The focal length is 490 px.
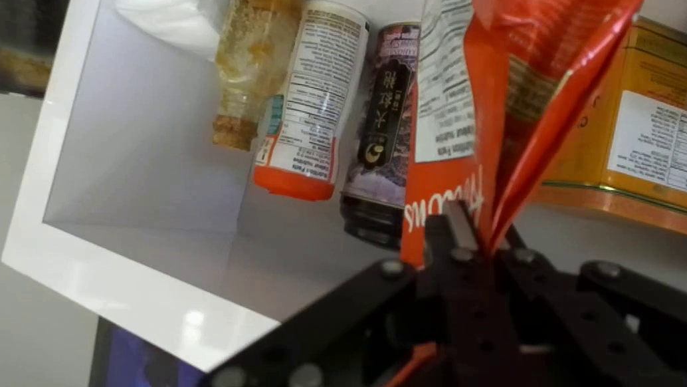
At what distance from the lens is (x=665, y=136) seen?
0.263m

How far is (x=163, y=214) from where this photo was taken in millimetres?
428

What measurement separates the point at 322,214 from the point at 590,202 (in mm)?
252

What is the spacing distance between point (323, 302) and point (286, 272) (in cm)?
26.7

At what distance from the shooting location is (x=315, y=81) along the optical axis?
331 mm

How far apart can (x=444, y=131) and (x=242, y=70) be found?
182mm

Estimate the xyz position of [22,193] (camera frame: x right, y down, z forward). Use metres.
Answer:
(-0.229, 0.000, 0.363)

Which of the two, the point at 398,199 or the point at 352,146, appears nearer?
the point at 398,199

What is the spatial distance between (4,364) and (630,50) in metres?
0.778

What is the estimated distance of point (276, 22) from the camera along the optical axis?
311 mm

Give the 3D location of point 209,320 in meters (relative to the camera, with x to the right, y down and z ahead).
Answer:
(-0.070, 0.067, 0.264)

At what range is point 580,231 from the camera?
0.369m

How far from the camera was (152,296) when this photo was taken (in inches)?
11.33

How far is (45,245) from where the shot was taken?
1.127 ft

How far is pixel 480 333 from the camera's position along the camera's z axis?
91 mm

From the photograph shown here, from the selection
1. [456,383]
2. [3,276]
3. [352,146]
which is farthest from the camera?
[3,276]

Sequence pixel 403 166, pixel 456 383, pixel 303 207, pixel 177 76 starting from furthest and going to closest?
pixel 303 207
pixel 177 76
pixel 403 166
pixel 456 383

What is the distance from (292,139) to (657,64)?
8.85 inches

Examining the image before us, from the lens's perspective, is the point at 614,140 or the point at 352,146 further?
the point at 352,146

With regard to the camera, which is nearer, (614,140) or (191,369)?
(614,140)

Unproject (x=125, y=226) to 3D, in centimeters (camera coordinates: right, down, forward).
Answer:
(-17.3, 2.6, 39.9)

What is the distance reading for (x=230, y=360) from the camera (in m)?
0.094

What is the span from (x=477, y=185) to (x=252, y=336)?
0.497 ft
